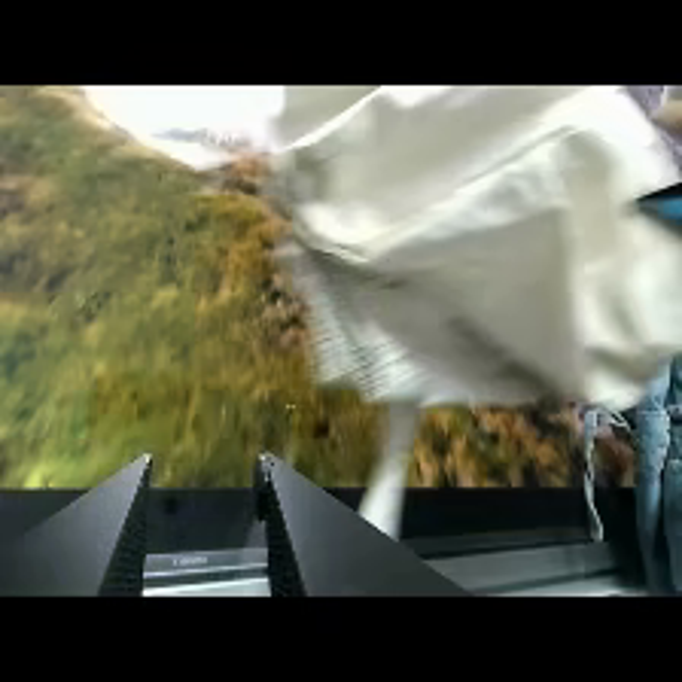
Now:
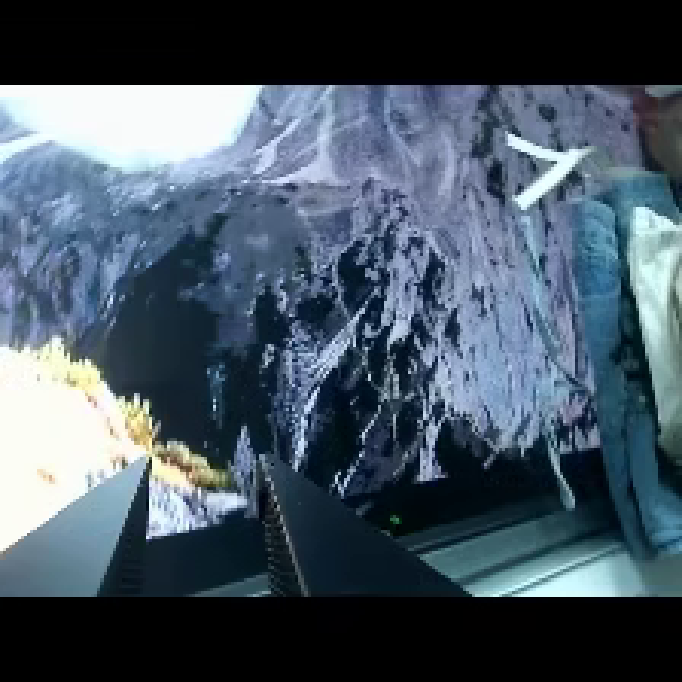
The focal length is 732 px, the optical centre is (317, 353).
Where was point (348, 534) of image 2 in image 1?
on the gripper
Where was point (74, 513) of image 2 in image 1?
on the gripper
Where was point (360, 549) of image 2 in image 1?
on the gripper
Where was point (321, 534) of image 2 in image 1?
on the gripper
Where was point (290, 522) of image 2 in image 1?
on the gripper
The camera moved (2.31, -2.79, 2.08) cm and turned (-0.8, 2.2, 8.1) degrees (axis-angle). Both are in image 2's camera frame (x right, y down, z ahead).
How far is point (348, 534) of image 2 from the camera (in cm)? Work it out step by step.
Match in image 1: it moves with the camera, so can't triangulate
Depth by eye ≈ 12.0 cm
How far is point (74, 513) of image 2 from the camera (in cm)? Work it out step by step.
Match in image 1: it moves with the camera, so can't triangulate
Depth by eye ≈ 12.4 cm
